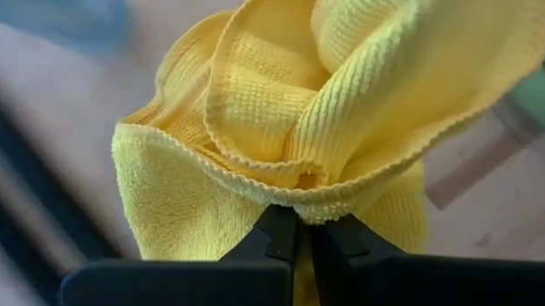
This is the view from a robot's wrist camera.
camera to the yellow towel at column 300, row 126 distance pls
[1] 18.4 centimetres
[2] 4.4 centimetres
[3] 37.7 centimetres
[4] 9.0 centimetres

4

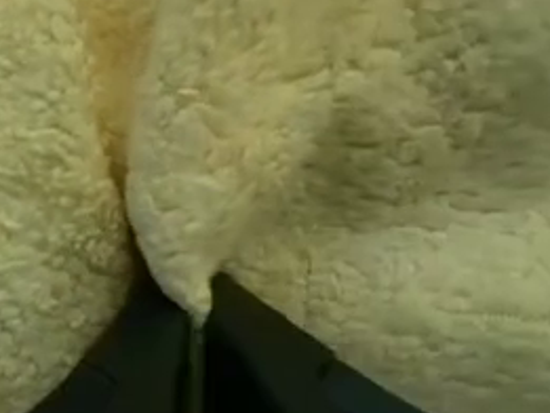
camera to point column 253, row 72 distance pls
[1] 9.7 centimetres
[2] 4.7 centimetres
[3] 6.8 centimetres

1

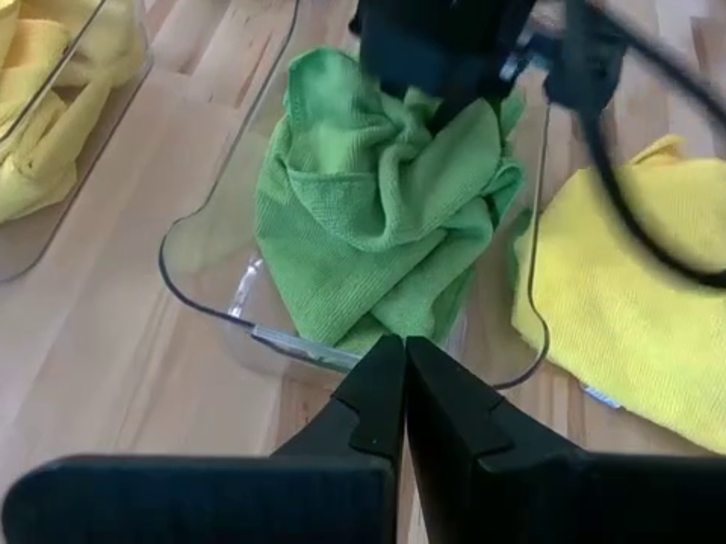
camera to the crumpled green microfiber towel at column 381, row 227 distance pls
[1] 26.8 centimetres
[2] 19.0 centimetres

1

